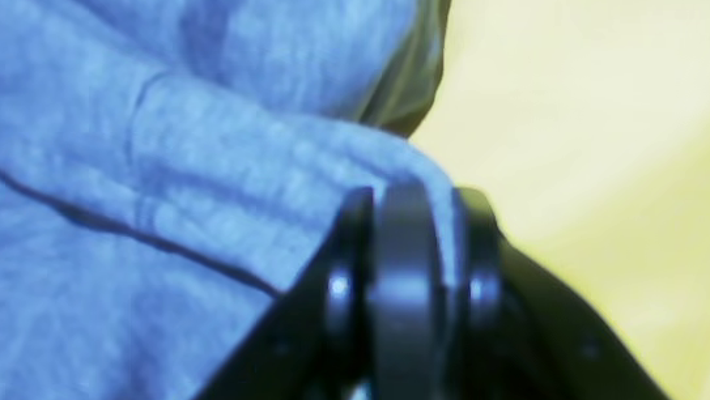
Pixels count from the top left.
In this image, the depth of pixel [347, 296] is roughly 9.4 centimeters.
In this photo, of pixel [390, 246] and pixel [630, 191], the more distant one is pixel [630, 191].
Pixel [574, 246] sits 20.5 centimeters from the camera.
